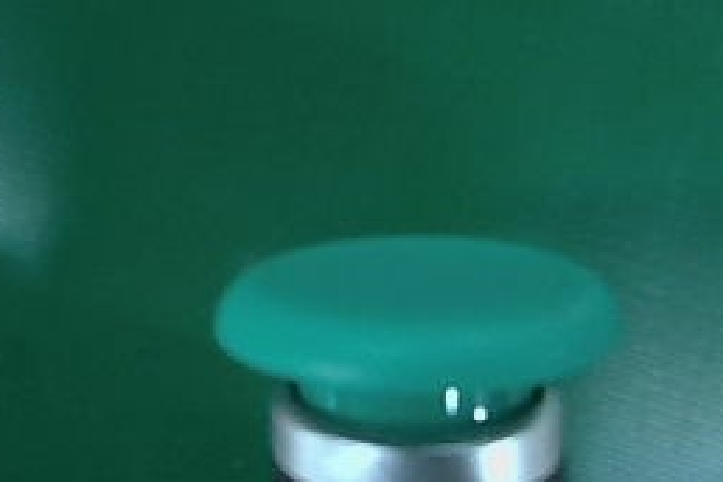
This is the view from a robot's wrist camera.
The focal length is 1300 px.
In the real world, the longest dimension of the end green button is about 4.0 cm.
